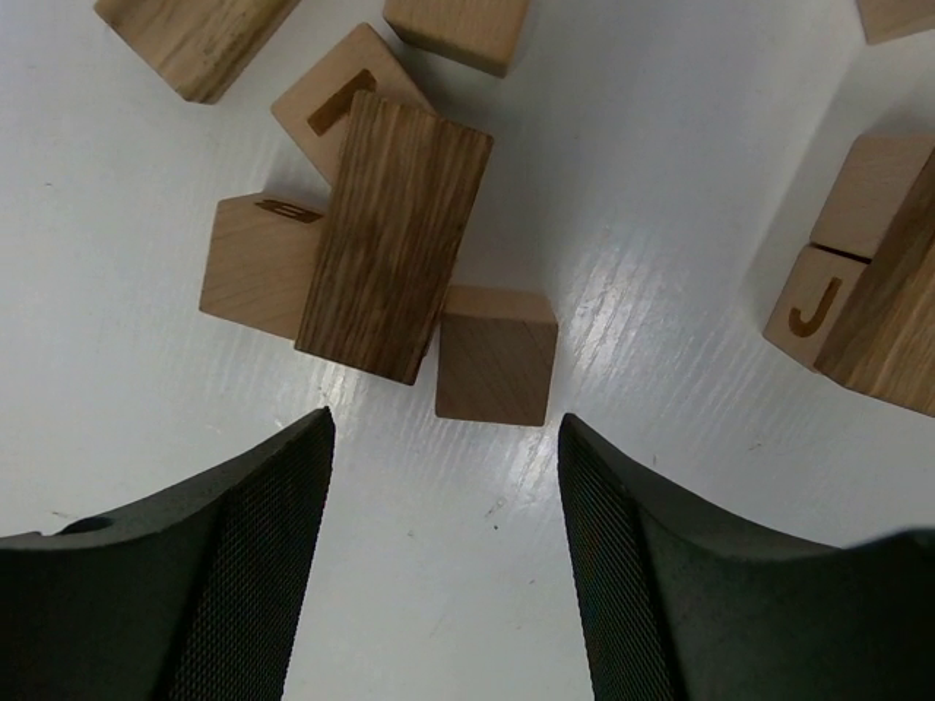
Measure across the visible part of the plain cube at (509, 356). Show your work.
Real size: about 3.0 cm
Endpoints: (439, 350), (552, 361)
Size in pixels = sqrt((552 - 439)^2 + (361 - 350)^2) = 114 px
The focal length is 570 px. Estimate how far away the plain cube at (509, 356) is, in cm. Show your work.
Distance = focal length * real size / size in pixels = 570 * 3.0 / 114 = 15.0 cm
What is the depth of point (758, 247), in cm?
16.5
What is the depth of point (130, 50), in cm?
15.3
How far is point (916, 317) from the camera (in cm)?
12.7
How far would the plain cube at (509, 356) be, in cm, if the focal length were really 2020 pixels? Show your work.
Distance = focal length * real size / size in pixels = 2020 * 3.0 / 114 = 53.2 cm
